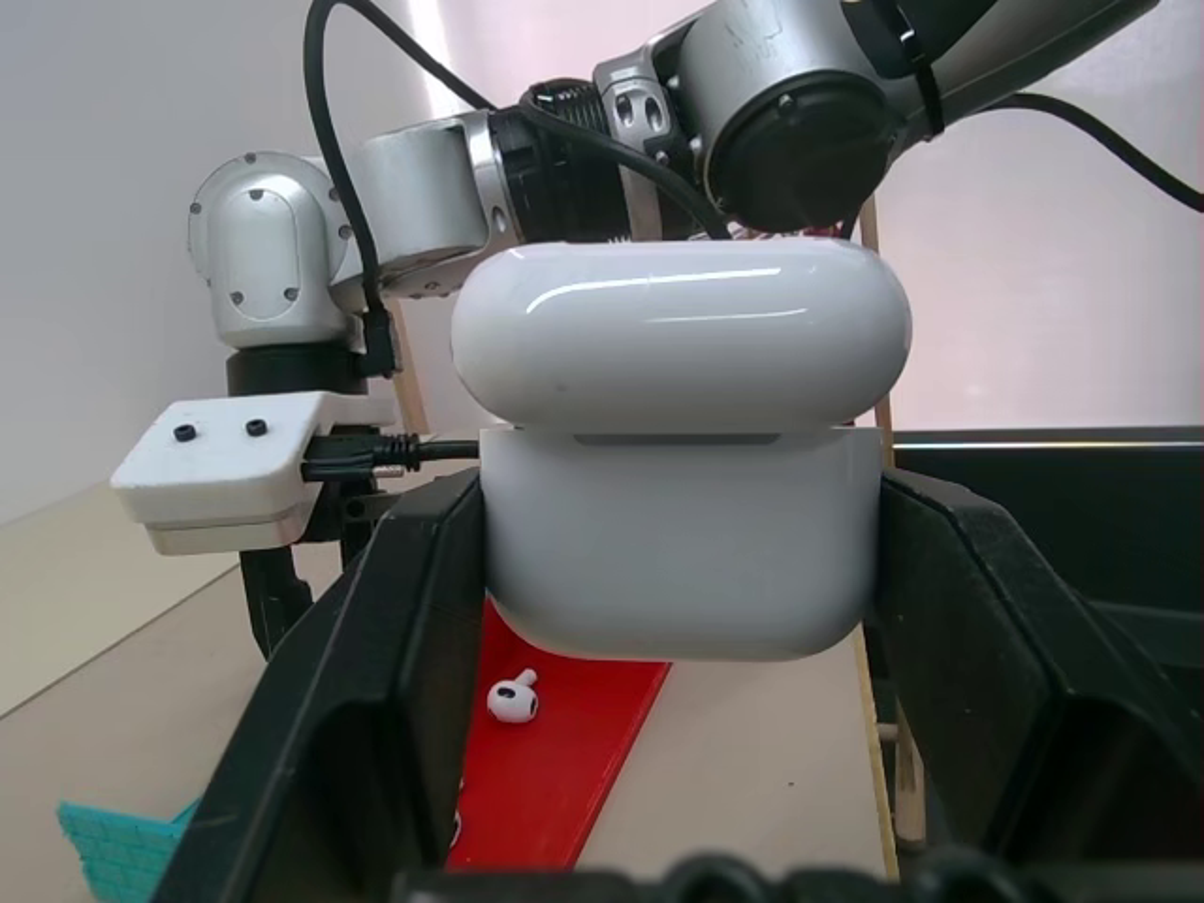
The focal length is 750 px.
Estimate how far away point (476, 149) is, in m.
0.252
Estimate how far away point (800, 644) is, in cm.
8.7
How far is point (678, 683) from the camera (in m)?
0.262
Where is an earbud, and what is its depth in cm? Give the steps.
Location: (512, 700)
Edges: (488, 696), (535, 696)
Size in pixels = 535 - 488 = 47 px
Physical size: about 1.6 cm
Depth = focal length * physical size / size in pixels = 750 * 1.6 / 47 = 25.5 cm
